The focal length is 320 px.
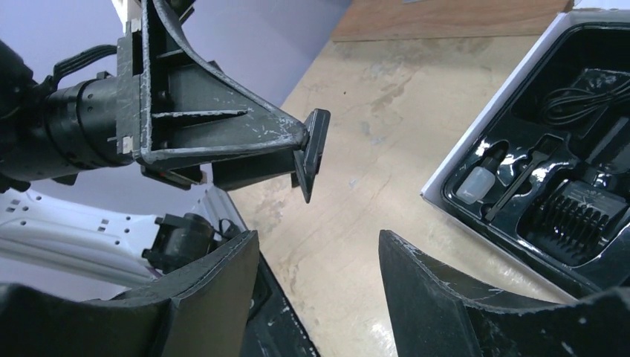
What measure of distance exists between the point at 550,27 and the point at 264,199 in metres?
0.470

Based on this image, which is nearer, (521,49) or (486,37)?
(521,49)

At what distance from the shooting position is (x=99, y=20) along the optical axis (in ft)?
1.770

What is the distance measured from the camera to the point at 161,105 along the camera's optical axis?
0.175 meters

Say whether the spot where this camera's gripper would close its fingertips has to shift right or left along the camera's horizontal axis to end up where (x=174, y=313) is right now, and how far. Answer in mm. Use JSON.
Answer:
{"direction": "left", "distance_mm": 27}

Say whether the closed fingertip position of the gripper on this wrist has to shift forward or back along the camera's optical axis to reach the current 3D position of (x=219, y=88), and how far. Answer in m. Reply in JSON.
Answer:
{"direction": "forward", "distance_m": 0.032}

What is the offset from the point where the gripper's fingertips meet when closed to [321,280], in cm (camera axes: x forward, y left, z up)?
(26.7, -0.2, -10.0)

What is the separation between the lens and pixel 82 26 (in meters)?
0.533

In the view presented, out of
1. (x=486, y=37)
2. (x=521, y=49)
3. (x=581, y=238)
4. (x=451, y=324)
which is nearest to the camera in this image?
(x=451, y=324)

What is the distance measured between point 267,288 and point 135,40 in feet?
1.205

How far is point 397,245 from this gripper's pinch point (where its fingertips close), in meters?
0.044

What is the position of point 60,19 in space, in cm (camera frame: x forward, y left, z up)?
(51.8, 42.4, 26.5)

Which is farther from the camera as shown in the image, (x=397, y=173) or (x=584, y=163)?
(x=397, y=173)

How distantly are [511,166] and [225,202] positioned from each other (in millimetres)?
557

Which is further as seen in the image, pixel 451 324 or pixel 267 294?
pixel 267 294

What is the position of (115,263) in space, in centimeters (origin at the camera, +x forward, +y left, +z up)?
(70.1, 45.1, -17.7)

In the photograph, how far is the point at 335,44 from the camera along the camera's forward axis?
26.66 inches

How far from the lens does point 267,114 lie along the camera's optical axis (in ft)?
0.570

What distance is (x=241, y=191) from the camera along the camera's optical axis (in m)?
0.667

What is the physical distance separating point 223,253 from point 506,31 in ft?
1.407

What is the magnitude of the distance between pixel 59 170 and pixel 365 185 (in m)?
0.325

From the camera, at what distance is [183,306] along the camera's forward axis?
6.6 centimetres

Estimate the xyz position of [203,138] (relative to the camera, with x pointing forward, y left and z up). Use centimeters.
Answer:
(17.5, 6.4, 2.4)

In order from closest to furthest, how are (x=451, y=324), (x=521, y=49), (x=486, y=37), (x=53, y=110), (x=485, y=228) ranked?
(x=451, y=324), (x=53, y=110), (x=485, y=228), (x=521, y=49), (x=486, y=37)

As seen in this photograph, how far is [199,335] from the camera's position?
0.075 metres

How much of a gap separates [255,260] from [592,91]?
31.1 cm

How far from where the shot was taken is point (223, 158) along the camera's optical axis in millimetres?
174
